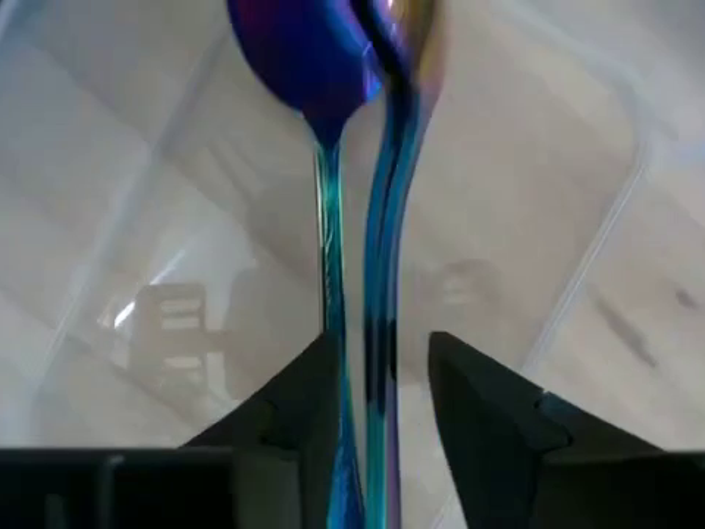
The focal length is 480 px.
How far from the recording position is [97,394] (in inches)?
5.26

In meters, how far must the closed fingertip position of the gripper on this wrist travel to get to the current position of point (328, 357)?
0.025

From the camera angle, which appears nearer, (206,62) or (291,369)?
(291,369)

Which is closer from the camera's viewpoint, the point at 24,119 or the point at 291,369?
the point at 291,369

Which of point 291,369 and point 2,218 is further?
point 2,218

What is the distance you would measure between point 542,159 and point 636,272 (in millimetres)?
45

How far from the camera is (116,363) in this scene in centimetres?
13.3

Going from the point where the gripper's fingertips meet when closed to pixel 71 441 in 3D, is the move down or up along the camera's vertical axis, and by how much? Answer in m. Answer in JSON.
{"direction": "down", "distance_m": 0.032}

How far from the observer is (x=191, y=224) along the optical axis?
5.20 inches

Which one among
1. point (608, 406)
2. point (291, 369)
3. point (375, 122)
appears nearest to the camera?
point (291, 369)

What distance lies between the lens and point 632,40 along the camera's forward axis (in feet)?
0.452

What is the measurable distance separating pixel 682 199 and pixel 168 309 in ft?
0.509

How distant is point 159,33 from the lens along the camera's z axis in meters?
0.128

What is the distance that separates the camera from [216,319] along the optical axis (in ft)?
0.442

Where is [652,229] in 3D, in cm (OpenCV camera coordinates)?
(9.0, -1.0, 14.3)

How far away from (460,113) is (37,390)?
0.472 ft

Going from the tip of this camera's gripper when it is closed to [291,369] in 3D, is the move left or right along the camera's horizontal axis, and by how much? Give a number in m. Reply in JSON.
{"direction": "left", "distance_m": 0.019}

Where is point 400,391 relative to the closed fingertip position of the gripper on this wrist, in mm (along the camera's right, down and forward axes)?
(6, 19, 32)

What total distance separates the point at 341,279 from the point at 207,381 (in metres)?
0.049

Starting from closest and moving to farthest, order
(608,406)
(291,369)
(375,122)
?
(291,369) < (375,122) < (608,406)

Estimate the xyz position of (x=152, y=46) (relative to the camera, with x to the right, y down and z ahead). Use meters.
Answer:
(-0.055, -0.059, 0.128)

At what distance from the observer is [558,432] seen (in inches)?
2.44

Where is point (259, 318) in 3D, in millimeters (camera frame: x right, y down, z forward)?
(-27, 15, 136)

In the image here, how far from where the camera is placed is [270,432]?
6.0cm

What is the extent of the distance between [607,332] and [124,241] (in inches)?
5.69

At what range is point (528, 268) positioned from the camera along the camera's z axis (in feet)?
0.463
